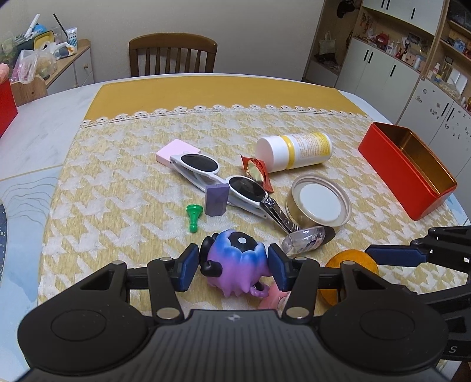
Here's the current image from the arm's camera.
Q: what move in the camera's directions, left/right, up/down and forward/back, gets the glossy purple-and-blue toy at pixel (232, 260) to where the white cylindrical bottle at pixel (280, 153) is? Use inches.
A: Right 2.2 in, up 3.6 in, forward 4.3 in.
Q: The spot occupied by the small purple block at pixel (216, 197) is where the glossy purple-and-blue toy at pixel (232, 260) needs to end up; what move in the camera's left/right, up/down and forward/back directions gets it there? Use inches.
A: Left 0.6 in, up 1.6 in, forward 2.7 in.
Q: in terms of distance from the camera, is the glossy purple-and-blue toy at pixel (232, 260) farther or closer than the red wrapper at pixel (260, 166)?
A: Closer.
Q: in the frame, does the green plastic pawn at pixel (193, 210) sit left or right of the white cylindrical bottle at pixel (280, 153)?
A: Left.
